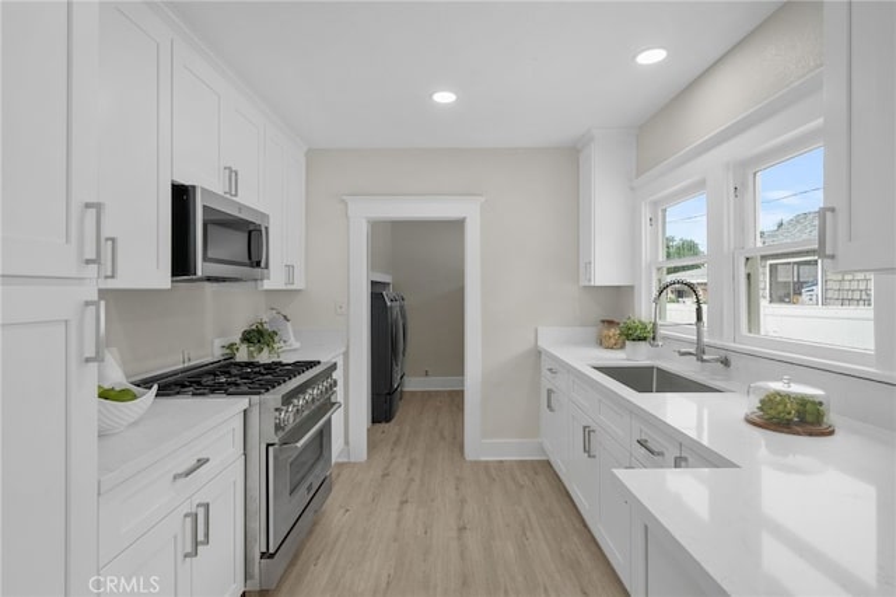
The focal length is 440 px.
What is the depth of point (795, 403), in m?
1.337
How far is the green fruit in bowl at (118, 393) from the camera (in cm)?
148.0
